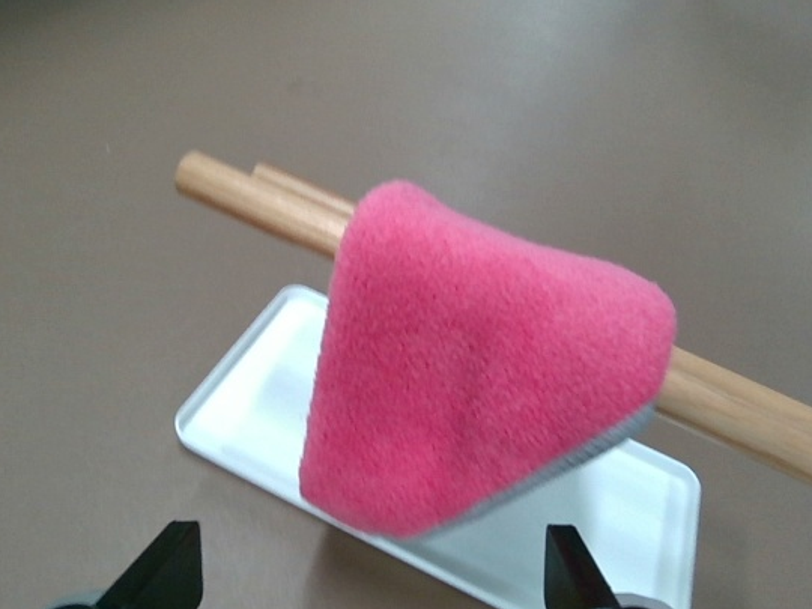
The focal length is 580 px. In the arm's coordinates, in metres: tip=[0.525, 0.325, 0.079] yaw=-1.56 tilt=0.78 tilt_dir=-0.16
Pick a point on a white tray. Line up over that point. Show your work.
White tray: at (629, 501)
Going straight down, the gripper lands at: (353, 607)
Error right in the image ~ 0.133 m
Error up in the image ~ 0.052 m
Image right, in the arm's axes = (cos(yaw), sin(yaw)) = (cos(-1.56), sin(-1.56)) = (0.011, -1.000)
Image up, in the arm's axes = (-sin(yaw), cos(yaw)) = (1.000, 0.011)
Move = error right * image right + error up * image up = 0.133 * (0.011, -1.000) + 0.052 * (1.000, 0.011) = (0.053, -0.132) m
New position = tip + move = (0.525, 0.325) + (0.053, -0.132) = (0.578, 0.193) m
Length of the move = sqrt(0.053**2 + (-0.132)**2) = 0.142 m
Lined up to begin with (within 0.02 m)? 0.142 >= 0.02, so no
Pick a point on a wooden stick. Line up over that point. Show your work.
Wooden stick: at (705, 399)
Going straight down, the gripper lands at: (353, 607)
Error right in the image ~ 0.087 m
Error up in the image ~ 0.028 m
Image right, in the arm's axes = (cos(yaw), sin(yaw)) = (cos(-1.56), sin(-1.56)) = (0.011, -1.000)
Image up, in the arm's axes = (-sin(yaw), cos(yaw)) = (1.000, 0.011)
Move = error right * image right + error up * image up = 0.087 * (0.011, -1.000) + 0.028 * (1.000, 0.011) = (0.029, -0.087) m
New position = tip + move = (0.525, 0.325) + (0.029, -0.087) = (0.554, 0.238) m
Length of the move = sqrt(0.029**2 + (-0.087)**2) = 0.092 m
Lined up to begin with (within 0.02 m)? 0.092 >= 0.02, so no
